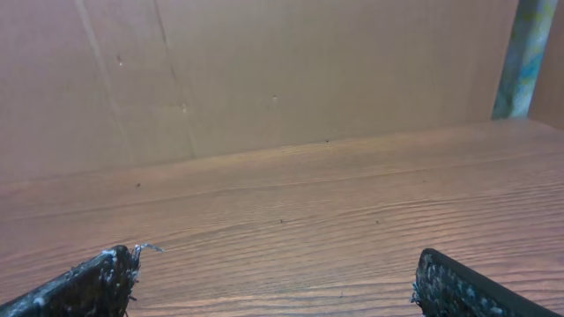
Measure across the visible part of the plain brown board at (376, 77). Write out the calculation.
True size ≈ 65.9 cm
Opposite edges: (178, 77), (499, 77)
Apparent size = 499 - 178 = 321 px
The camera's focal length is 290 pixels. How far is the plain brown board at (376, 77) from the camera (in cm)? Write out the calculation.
Depth = focal length * true size / apparent size = 290 * 65.9 / 321 = 59.5 cm
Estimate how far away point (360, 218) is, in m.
0.39
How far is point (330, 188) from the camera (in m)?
0.47
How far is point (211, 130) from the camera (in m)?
0.62
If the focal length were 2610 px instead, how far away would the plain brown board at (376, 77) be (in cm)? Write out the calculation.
Depth = focal length * true size / apparent size = 2610 * 65.9 / 321 = 535.8 cm
